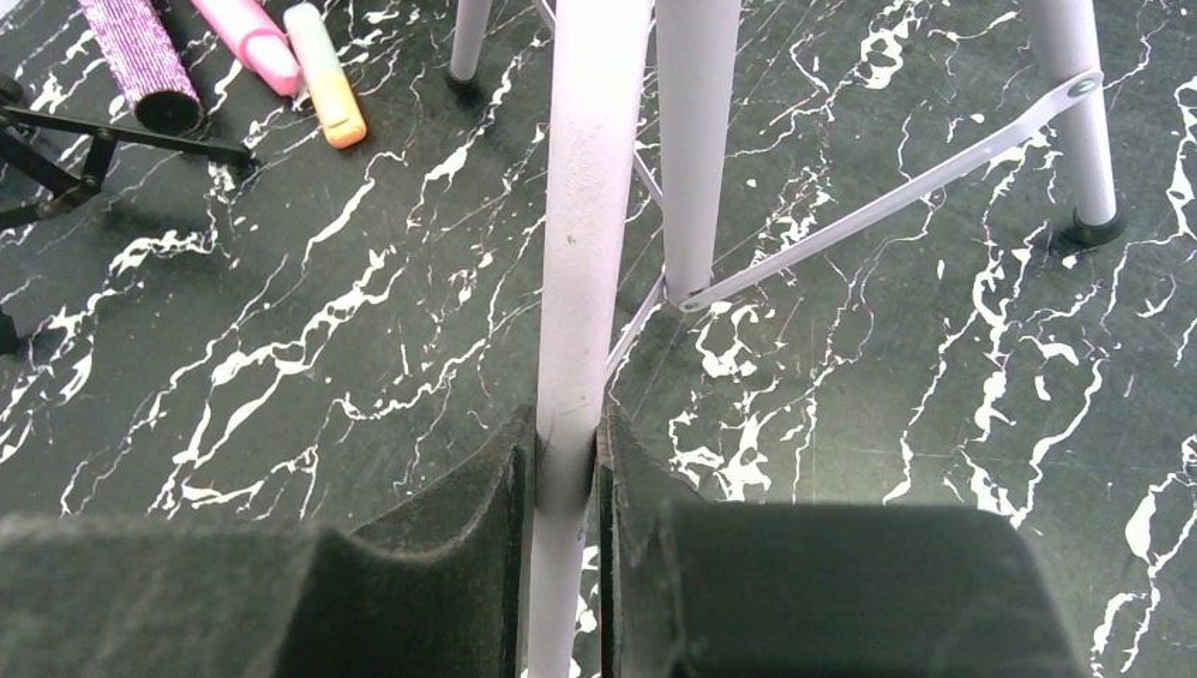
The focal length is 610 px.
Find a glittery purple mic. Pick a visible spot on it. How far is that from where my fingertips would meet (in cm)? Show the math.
Where the fingertips would meet: pixel (567, 418), depth ≈ 14.9 cm
Glittery purple mic: pixel (130, 34), depth ≈ 37.0 cm
Ahead = object depth - fingertip depth = 37.0 - 14.9 = 22.1 cm
Right of the fingertips ≈ -27.9 cm
Down from the fingertips ≈ -20.7 cm
Distance = √(ahead² + right² + down²) = √(22.1² + (-27.9)² + (-20.7)²) = 41.2 cm
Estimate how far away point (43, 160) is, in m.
0.34
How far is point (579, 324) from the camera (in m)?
0.11
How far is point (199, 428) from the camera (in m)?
0.31
